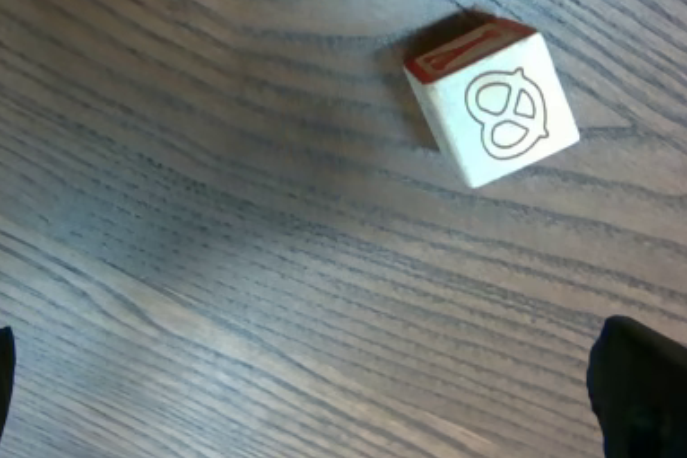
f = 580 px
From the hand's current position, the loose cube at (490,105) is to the right.
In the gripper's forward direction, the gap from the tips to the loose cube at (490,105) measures 5.9 cm.
